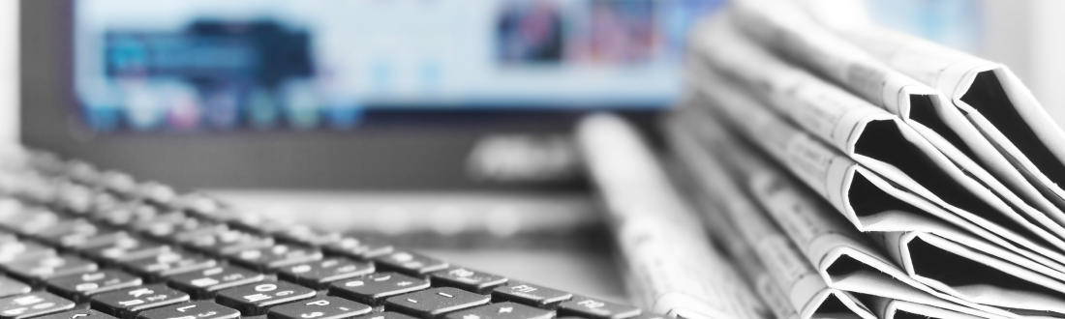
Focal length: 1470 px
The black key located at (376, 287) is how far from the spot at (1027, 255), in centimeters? About 10.1 cm apart.
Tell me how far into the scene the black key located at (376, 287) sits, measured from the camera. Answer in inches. Roughly 9.3 in.
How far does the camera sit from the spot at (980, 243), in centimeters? Roughly 21.9 cm.
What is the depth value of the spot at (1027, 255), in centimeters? Estimated at 22.1 cm.
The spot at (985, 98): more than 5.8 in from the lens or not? yes
